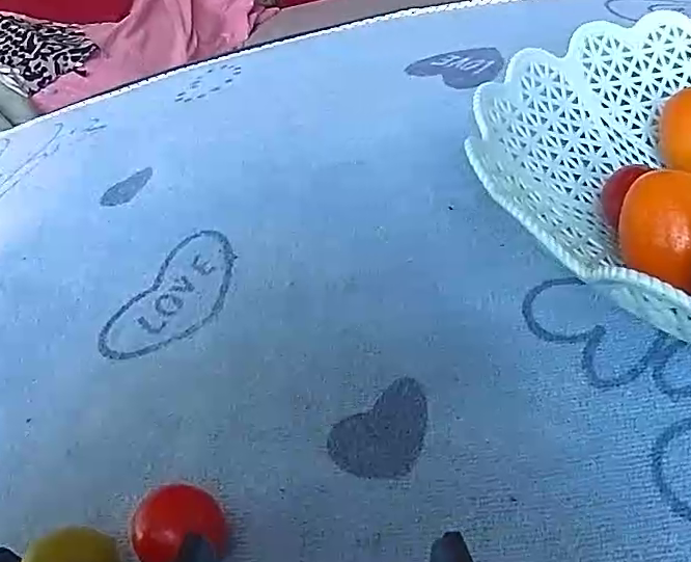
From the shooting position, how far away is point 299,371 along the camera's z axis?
219mm

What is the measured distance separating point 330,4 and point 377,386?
2.190 m

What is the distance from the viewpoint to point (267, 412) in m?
0.207

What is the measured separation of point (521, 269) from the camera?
0.750 ft

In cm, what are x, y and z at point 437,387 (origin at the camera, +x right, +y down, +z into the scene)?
(2.9, 3.3, 19.7)

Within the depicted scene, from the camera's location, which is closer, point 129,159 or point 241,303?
point 241,303

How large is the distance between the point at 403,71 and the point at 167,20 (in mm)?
1554

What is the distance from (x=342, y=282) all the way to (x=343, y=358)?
0.137ft

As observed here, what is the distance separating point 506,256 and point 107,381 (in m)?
0.164

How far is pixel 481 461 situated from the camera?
0.173 m

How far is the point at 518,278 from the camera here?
22.5cm

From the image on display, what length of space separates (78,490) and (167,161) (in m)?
0.235

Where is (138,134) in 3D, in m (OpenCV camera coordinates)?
(-0.146, -0.109, 0.436)

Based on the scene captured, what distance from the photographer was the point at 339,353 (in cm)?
22.1

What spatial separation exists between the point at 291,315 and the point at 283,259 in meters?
0.037

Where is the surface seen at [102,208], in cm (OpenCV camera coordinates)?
(-14.2, -4.7, 35.8)

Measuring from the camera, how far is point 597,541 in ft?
0.470

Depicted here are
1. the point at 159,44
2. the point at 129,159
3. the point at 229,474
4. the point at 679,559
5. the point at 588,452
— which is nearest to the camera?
the point at 679,559

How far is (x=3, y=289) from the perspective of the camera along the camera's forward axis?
32.1 centimetres

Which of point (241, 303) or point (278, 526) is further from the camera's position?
point (241, 303)

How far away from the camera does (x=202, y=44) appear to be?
5.962 feet

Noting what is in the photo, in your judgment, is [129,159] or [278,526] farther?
[129,159]

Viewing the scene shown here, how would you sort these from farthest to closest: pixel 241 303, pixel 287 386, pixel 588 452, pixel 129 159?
pixel 129 159
pixel 241 303
pixel 287 386
pixel 588 452
